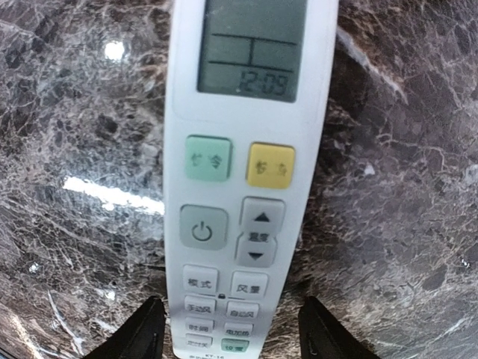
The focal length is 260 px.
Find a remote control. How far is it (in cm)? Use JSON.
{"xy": [249, 69], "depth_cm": 4.9}
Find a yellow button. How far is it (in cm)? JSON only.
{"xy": [271, 161], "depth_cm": 5.5}
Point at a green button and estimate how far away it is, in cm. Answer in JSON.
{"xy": [208, 153], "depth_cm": 5.5}
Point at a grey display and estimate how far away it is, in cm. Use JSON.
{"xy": [251, 50], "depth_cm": 4.8}
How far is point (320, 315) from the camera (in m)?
0.075
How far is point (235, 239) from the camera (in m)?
0.063
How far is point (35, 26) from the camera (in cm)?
6.2
